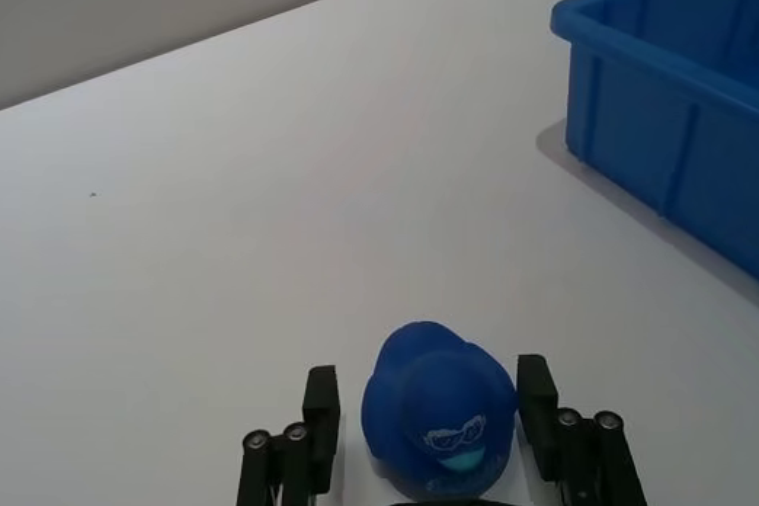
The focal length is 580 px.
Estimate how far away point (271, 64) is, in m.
0.37
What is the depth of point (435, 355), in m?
0.17
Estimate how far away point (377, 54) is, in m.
0.37
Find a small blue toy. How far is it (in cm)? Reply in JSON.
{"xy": [441, 409], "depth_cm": 14.4}
